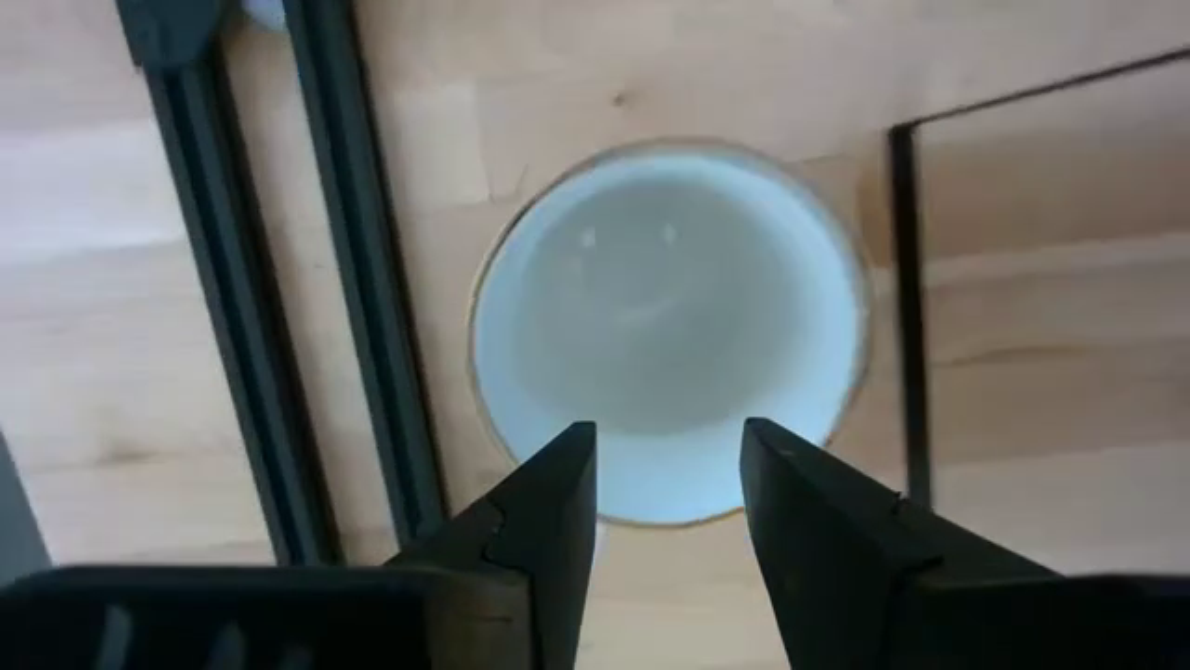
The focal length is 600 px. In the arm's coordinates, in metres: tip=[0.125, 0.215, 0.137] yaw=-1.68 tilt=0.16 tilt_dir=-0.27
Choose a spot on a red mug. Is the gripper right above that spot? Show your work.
Red mug: at (672, 326)
Where the gripper would land: (618, 326)
Error right in the image ≈ 0.021 m
Error up in the image ≈ -0.001 m
Image right, in the arm's axes = (cos(yaw), sin(yaw)) = (cos(-1.68), sin(-1.68)) = (-0.109, -0.994)
Image up, in the arm's axes = (-sin(yaw), cos(yaw)) = (0.994, -0.109)
Move = error right · image right + error up · image up = 0.021 · (-0.109, -0.994) + (-0.001) · (0.994, -0.109) = (-0.003, -0.021) m
Target = tip + move = (0.125, 0.215) + (-0.003, -0.021) = (0.122, 0.194) m
Distance to move = √((-0.003)² + (-0.021)²) = 0.021 m
Lined up (within 0.02 m)? 0.021 ≥ 0.02, so no
